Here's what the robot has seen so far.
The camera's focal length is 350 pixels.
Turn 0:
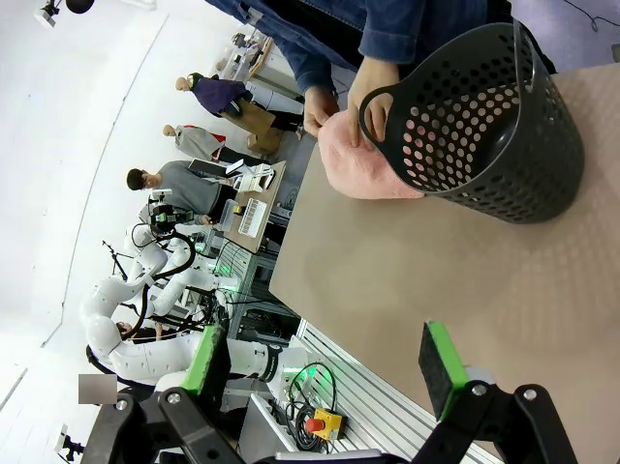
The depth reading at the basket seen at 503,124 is 0.5 m.
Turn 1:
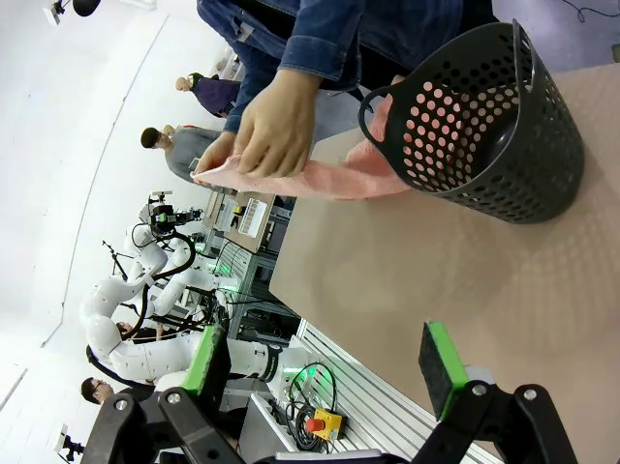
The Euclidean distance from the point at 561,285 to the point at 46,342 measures 4.9 m.
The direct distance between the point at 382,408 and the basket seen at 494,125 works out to 0.7 m.
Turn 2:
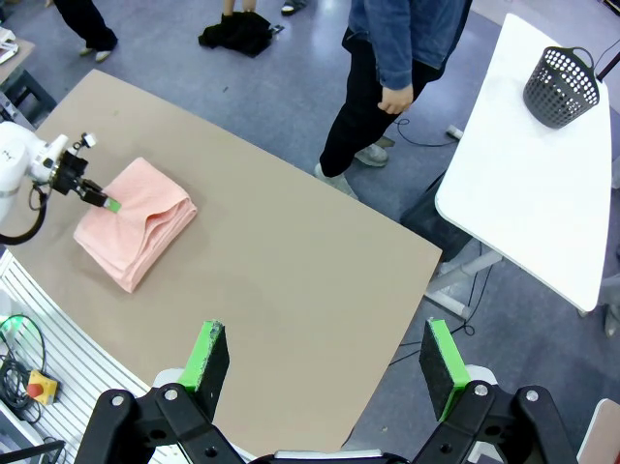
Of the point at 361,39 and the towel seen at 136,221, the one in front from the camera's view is the towel seen at 136,221.
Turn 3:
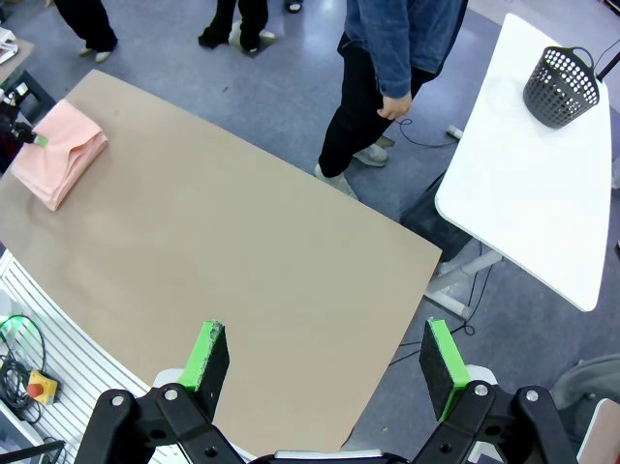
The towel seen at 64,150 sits 0.7 m from the camera.
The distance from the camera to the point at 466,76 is 2.2 m.
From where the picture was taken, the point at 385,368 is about 0.7 m away.
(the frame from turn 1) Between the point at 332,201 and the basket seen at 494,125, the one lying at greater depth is the point at 332,201.
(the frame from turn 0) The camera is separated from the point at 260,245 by 2.2 m.
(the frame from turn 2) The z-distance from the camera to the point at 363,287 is 0.7 m.
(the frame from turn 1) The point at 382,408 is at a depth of 0.8 m.
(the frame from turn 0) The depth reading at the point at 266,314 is 2.7 m.
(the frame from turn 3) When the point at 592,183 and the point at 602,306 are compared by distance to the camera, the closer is the point at 592,183.
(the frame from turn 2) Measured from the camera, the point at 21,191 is 0.8 m away.
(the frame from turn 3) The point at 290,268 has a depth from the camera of 0.7 m.
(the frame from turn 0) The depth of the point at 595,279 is 0.3 m.
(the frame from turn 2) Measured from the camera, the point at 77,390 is 0.7 m away.
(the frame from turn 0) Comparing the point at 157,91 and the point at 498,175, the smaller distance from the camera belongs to the point at 498,175.
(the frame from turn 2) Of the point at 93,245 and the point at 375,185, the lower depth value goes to the point at 93,245.
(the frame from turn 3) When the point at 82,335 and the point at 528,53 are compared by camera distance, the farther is the point at 528,53.
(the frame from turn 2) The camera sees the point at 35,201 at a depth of 0.7 m.
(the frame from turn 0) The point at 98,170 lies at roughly 3.4 m from the camera.
